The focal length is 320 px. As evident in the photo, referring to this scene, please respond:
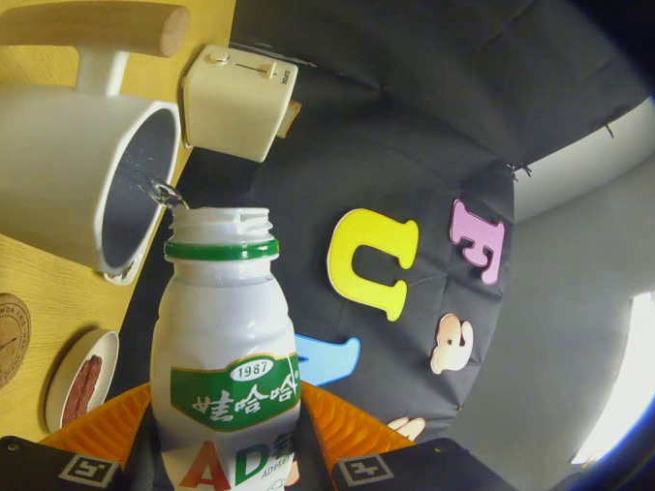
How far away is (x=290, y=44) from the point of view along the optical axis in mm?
699

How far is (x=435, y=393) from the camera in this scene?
0.862m

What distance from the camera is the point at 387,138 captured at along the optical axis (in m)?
0.875

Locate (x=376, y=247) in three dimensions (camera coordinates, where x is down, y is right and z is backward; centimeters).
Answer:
(0.5, 12.8, -82.0)

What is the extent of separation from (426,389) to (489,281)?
44.8 cm

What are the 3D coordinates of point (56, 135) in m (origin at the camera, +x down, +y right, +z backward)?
(-0.034, -0.064, -0.053)

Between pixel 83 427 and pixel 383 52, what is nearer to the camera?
pixel 83 427

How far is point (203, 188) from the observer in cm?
67.0

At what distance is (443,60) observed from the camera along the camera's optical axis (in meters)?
0.700

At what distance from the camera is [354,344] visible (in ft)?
2.506

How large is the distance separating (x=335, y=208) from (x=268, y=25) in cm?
57.7

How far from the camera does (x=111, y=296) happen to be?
1.118 feet

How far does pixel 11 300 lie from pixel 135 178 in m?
0.122

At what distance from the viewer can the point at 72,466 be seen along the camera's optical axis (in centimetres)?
4.3

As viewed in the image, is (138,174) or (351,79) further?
(351,79)

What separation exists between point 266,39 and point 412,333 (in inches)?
38.72

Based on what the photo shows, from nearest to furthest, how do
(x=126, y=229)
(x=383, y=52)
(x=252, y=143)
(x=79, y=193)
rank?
(x=79, y=193), (x=126, y=229), (x=252, y=143), (x=383, y=52)

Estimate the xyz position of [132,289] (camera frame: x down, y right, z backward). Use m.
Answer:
(0.084, -0.320, -0.452)

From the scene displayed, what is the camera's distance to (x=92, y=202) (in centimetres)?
5.8

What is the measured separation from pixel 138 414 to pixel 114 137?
0.364 feet

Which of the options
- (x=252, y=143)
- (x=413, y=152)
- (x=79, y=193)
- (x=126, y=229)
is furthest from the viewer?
(x=413, y=152)

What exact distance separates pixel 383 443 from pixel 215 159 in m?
0.729

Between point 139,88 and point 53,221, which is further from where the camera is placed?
point 139,88
